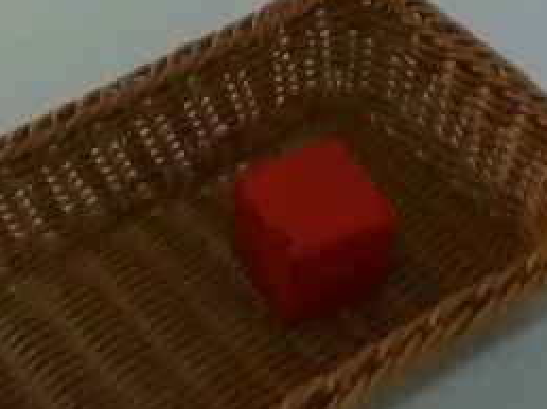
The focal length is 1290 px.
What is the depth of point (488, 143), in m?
0.573
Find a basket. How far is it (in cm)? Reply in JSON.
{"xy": [47, 285], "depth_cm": 55.6}
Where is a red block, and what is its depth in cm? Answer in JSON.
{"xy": [312, 219], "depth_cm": 50.7}
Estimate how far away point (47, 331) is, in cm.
54.1
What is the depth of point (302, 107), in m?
0.614
